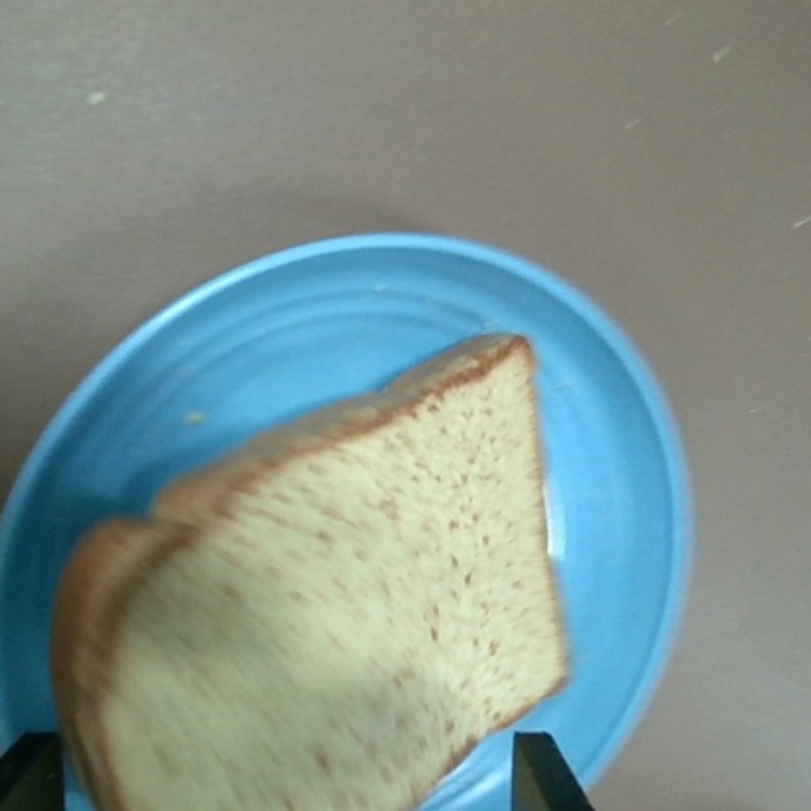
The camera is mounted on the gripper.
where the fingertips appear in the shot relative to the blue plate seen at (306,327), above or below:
below
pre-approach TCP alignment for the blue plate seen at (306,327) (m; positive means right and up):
(+0.002, +0.092)
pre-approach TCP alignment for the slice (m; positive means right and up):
(-0.002, +0.018)
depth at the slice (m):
0.174
